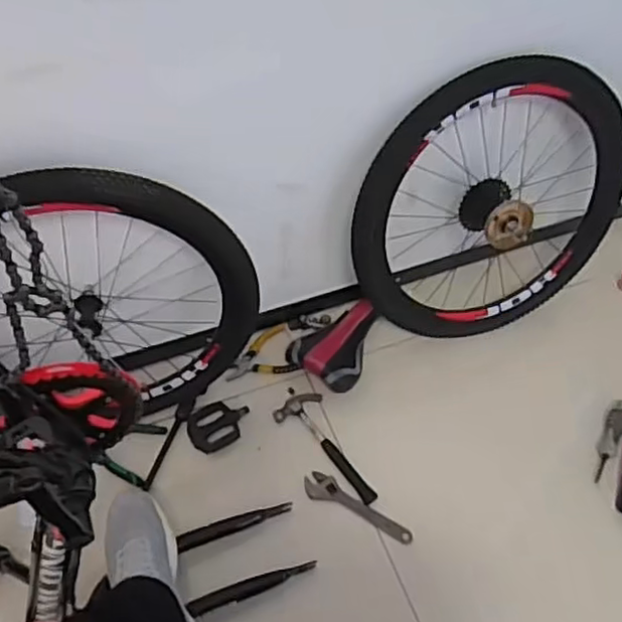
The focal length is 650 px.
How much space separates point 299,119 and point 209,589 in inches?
29.50

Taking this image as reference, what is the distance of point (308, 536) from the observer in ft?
3.428

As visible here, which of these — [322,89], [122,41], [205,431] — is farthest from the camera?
[205,431]

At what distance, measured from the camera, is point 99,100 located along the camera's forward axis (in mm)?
967

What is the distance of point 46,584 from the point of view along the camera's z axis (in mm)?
751

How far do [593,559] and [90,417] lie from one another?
0.826m

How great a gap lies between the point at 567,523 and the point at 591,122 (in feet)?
2.150

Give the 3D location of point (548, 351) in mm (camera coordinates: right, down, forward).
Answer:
(458, 77, 1296)

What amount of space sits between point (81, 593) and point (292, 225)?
658mm

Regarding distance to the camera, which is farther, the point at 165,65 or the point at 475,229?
the point at 475,229

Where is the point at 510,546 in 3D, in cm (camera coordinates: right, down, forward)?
(31.6, 37.2, 107.5)

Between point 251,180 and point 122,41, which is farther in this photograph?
point 251,180

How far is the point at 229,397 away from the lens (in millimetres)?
1196

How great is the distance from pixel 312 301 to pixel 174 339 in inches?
11.43

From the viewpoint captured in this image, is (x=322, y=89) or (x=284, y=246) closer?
(x=322, y=89)

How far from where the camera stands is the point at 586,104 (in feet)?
3.473

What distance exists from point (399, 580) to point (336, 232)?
0.570 meters

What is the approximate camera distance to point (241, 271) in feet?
3.250

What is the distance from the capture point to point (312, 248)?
1.164m

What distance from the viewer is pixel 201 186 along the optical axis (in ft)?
3.533

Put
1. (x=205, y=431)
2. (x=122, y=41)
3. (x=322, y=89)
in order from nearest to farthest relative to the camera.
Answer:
(x=122, y=41) < (x=322, y=89) < (x=205, y=431)

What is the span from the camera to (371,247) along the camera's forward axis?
3.598ft

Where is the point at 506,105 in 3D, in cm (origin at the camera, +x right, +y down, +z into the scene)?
(30.6, -32.4, 102.8)
